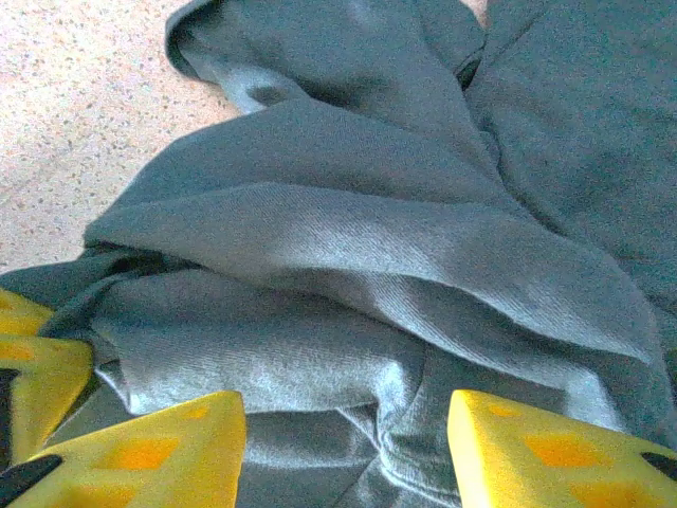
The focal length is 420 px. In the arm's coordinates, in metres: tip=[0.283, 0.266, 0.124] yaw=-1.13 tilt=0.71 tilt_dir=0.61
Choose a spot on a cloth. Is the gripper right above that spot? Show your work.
Cloth: at (436, 212)
Spot straight below the gripper: (362, 398)
Gap right in the image ≈ 0.023 m
Gap up in the image ≈ 0.050 m
Image right, in the arm's axes = (cos(yaw), sin(yaw)) = (cos(-1.13), sin(-1.13)) = (0.427, -0.904)
Image up, in the arm's axes = (-sin(yaw), cos(yaw)) = (0.904, 0.427)
Move = gap right × image right + gap up × image up = 0.023 × (0.427, -0.904) + 0.050 × (0.904, 0.427) = (0.055, 0.001) m
New position = tip + move = (0.283, 0.266) + (0.055, 0.001) = (0.338, 0.267) m
Length of the move = √(0.055² + 0.001²) = 0.055 m
Lined up (within 0.02 m)? 0.055 ≥ 0.02, so no
